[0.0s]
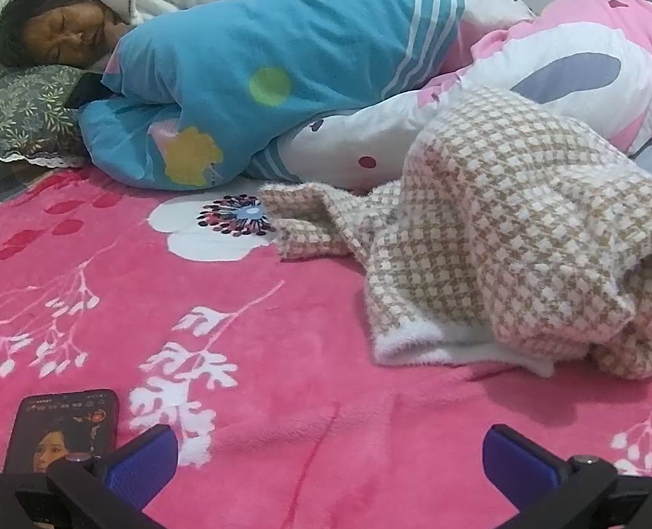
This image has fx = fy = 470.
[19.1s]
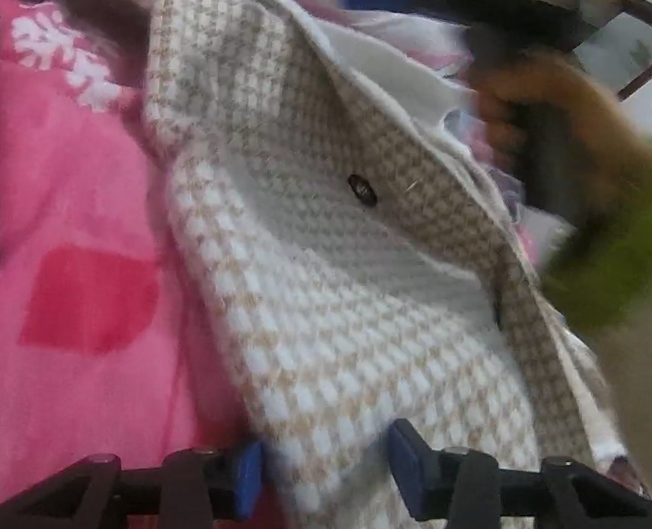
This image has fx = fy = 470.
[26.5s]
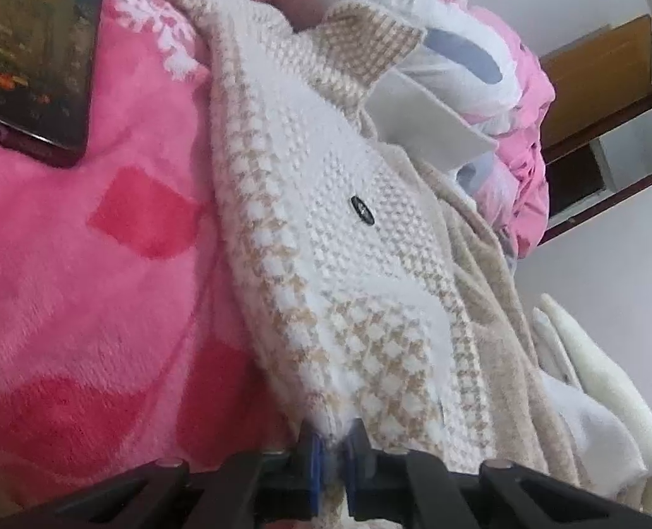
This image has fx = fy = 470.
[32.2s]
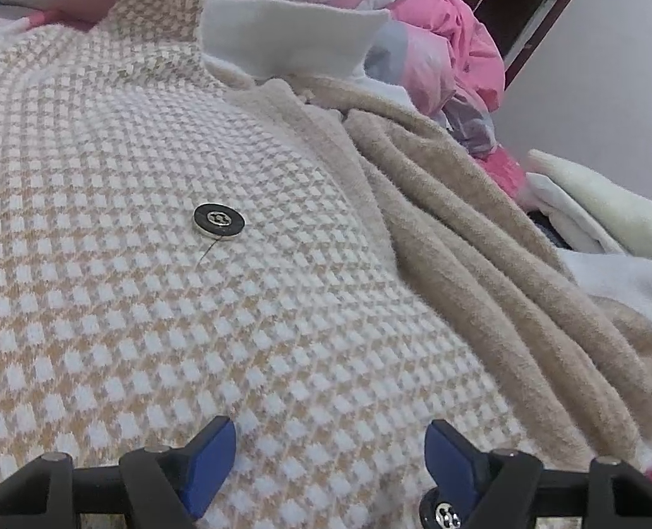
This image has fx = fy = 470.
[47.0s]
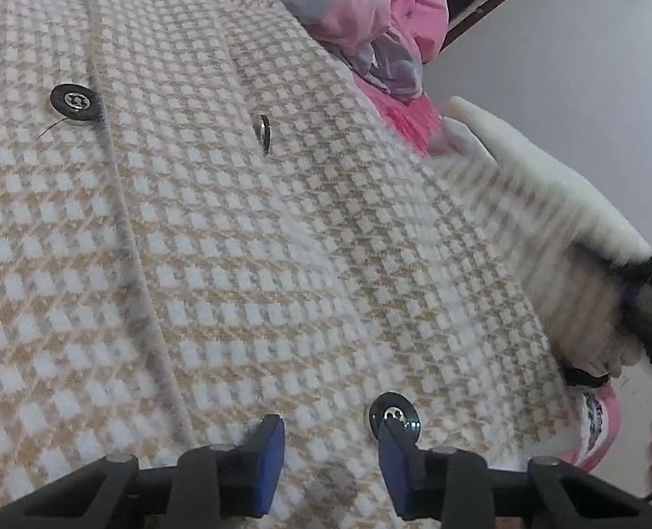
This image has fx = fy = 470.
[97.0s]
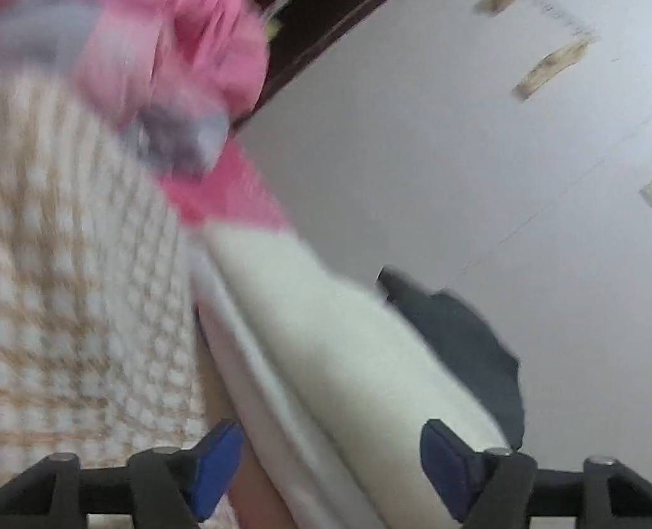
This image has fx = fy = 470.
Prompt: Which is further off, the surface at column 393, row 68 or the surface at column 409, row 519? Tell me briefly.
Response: the surface at column 393, row 68

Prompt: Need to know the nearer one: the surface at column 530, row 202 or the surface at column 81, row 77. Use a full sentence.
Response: It looks like the surface at column 81, row 77 is nearer.

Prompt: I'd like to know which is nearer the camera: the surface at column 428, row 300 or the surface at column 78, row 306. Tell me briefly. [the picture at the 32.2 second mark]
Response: The nearer one is the surface at column 78, row 306.

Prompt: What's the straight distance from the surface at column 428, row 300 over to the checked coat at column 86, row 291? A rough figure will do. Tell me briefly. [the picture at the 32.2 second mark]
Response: 195 millimeters

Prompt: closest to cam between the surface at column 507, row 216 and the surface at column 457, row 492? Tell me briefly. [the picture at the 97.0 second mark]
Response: Going with the surface at column 457, row 492.

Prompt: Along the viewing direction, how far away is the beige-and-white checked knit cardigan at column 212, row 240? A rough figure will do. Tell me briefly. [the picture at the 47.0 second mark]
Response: About 190 millimeters from the camera.

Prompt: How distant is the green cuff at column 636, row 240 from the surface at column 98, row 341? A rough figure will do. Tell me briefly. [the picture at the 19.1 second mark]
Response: approx 228 millimeters

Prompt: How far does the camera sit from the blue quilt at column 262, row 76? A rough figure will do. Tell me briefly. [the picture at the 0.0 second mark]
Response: The depth is 512 millimeters.

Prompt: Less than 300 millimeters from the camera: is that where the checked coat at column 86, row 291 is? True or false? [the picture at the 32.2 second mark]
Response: true

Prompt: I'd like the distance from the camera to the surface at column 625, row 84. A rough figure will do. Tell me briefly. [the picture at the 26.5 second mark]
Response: Its depth is about 2258 millimeters.

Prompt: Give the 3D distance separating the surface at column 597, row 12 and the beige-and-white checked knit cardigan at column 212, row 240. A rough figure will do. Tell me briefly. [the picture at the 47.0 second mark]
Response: Close to 2076 millimeters.

